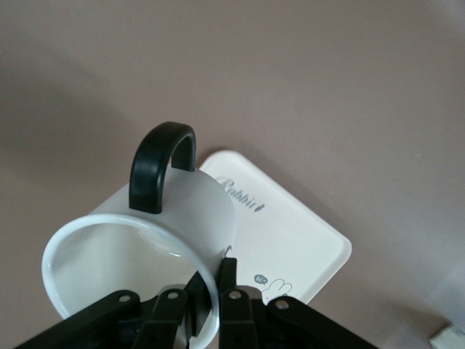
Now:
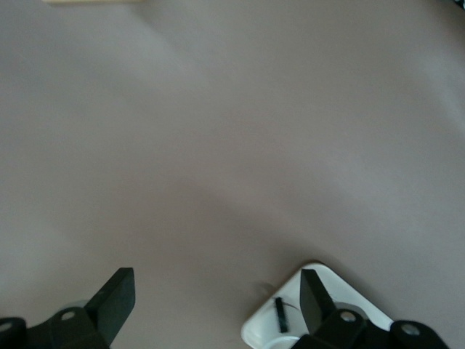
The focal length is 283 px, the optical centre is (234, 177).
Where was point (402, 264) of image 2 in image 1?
[333, 147]
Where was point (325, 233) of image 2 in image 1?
[234, 106]
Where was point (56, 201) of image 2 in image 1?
out of view
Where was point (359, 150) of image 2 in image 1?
out of view
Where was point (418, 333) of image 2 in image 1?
on the gripper
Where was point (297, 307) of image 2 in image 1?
[206, 219]
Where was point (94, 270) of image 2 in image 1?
out of view
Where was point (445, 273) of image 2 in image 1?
[377, 156]
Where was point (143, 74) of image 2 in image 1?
out of view
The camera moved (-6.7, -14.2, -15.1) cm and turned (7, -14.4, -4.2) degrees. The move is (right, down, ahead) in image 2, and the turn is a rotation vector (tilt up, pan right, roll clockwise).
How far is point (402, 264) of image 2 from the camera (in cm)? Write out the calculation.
Same point in image 1: (333, 147)
Lens distortion: small
Corrected for the turn = (333, 147) rotated by (-7, 14.4, 4.2) degrees = (423, 191)
Disparity in y = 191 − 264 = -73 px
Pixels from centre = 191 − 177 = 14 px
Depth = (focal length × move down − pixels from centre × move ahead) ÷ disparity = (283 × (-14.2) − 14 × (-15.1)) ÷ (-73) = (-4018.6 − (-211.4)) ÷ (-73) = -3807.2 ÷ (-73) = 52.2 cm
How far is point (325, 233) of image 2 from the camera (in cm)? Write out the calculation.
Same point in image 1: (234, 106)
Lens distortion: small
Corrected for the turn = (234, 106) rotated by (-7, 14.4, 4.2) degrees = (310, 143)
Disparity in y = 143 − 233 = -90 px
Pixels from centre = 143 − 177 = -34 px
Depth = (focal length × move down − pixels from centre × move ahead) ÷ disparity = (283 × (-14.2) − (-34) × (-15.1)) ÷ (-90) = (-4018.6 − 513.4) ÷ (-90) = -4532 ÷ (-90) = 50.4 cm
